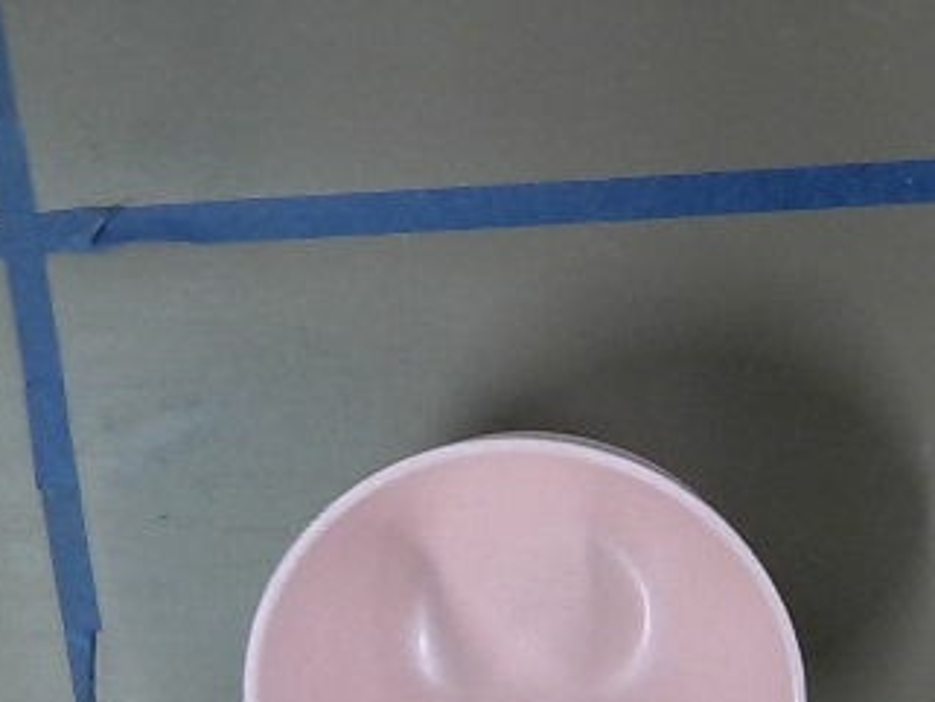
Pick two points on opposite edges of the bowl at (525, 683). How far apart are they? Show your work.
Real span: about 12.2 cm
Opposite edges: (246, 694), (805, 694)
Span in pixels = 805 - 246 = 559 px
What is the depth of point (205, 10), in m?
0.307
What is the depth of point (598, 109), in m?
0.311
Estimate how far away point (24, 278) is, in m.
0.325
